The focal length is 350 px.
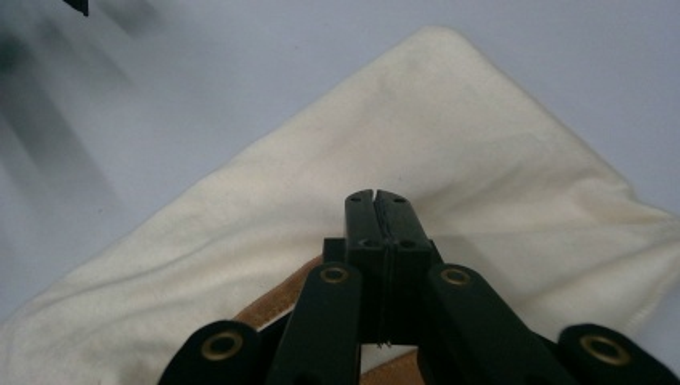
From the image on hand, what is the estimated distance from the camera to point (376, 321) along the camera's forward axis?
0.254 ft

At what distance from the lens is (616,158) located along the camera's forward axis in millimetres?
140

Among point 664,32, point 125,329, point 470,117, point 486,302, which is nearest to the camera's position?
point 486,302

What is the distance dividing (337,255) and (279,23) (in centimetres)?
15.9

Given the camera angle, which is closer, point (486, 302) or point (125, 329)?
point (486, 302)

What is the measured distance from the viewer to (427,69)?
0.483 feet

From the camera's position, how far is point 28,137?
0.616 ft

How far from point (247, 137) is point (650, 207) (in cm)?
16.6

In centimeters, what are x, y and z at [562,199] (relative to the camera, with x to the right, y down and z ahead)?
(8.5, 0.3, 13.2)

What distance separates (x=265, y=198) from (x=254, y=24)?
0.375 feet

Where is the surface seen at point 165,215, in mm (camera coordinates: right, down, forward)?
(-71, 10, 143)

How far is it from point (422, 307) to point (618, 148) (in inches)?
4.98

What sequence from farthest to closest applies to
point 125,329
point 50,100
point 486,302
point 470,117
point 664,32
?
1. point 50,100
2. point 664,32
3. point 470,117
4. point 125,329
5. point 486,302

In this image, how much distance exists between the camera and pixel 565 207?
13.2 cm

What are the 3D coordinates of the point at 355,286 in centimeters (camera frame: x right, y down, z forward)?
(0.3, 1.8, 6.8)

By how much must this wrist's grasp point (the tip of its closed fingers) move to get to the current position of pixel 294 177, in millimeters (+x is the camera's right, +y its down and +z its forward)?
(-27, -13, 28)

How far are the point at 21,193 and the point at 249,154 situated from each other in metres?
0.124

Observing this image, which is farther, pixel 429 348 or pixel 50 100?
pixel 50 100

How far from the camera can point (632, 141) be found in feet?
0.465

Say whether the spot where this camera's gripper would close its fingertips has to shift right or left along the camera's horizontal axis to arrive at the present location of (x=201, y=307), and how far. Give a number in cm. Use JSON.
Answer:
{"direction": "left", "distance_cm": 5.7}

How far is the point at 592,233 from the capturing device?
0.421 ft

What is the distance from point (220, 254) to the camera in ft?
0.420

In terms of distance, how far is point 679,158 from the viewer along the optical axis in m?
0.137

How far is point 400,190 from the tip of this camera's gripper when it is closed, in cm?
2.6

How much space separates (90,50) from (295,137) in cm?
15.8

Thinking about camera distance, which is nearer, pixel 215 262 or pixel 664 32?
pixel 215 262

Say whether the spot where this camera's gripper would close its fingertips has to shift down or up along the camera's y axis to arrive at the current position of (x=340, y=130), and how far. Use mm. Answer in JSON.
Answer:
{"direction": "up", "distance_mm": 32}
